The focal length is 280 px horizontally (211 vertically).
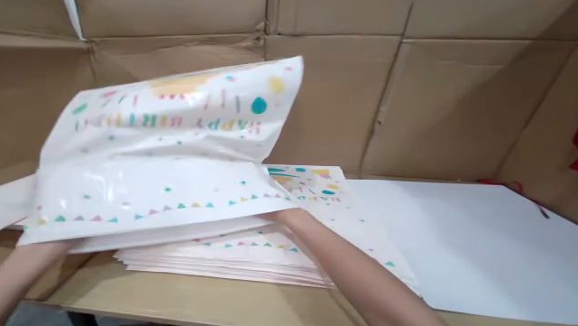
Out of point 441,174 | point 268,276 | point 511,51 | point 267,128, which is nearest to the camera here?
point 268,276

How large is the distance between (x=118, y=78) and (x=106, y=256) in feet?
1.98

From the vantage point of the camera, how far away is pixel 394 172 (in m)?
0.88

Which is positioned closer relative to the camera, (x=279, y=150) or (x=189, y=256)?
(x=189, y=256)

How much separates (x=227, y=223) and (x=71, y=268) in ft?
0.78

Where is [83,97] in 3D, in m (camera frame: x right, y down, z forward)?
(-0.358, -0.154, 0.446)

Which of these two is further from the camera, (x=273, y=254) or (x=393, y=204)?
(x=393, y=204)

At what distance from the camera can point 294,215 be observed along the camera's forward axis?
0.42m

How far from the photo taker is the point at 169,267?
368 millimetres

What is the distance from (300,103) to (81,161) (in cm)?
56.7

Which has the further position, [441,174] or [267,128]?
[441,174]

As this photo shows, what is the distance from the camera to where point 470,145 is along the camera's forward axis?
0.83 metres

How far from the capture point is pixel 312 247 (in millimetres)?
363

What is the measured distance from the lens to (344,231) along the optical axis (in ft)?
1.66

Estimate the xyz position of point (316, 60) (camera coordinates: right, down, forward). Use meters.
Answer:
(0.059, -0.322, 0.716)

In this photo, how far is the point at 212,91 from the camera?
0.44 m

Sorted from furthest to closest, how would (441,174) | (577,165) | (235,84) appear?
(441,174), (577,165), (235,84)

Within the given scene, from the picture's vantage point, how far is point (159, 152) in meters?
0.42

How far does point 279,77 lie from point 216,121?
13.6 cm

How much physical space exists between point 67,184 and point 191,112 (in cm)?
22.5

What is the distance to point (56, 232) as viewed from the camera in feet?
0.92

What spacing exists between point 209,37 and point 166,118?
15.58 inches

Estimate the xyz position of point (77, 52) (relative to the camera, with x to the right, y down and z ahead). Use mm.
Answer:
(-498, -349, 606)
